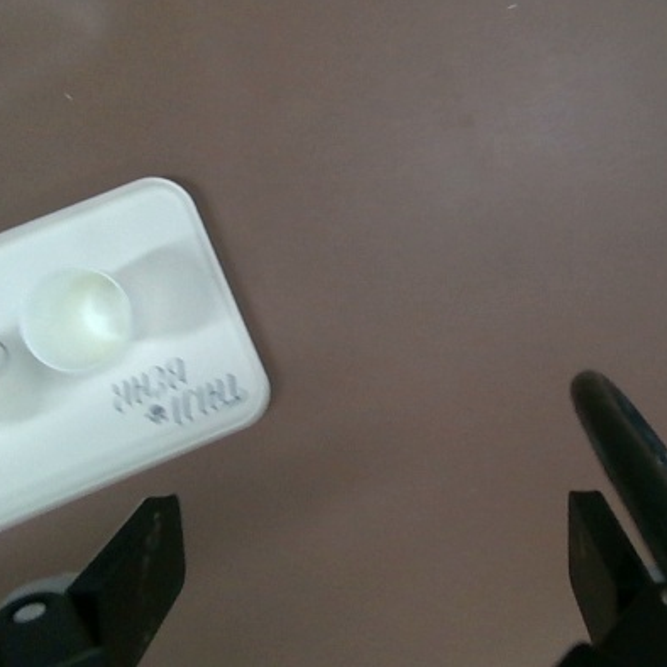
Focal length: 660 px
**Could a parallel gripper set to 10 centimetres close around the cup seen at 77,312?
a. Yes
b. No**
a.

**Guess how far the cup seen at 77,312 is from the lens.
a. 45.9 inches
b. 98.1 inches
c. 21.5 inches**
c.

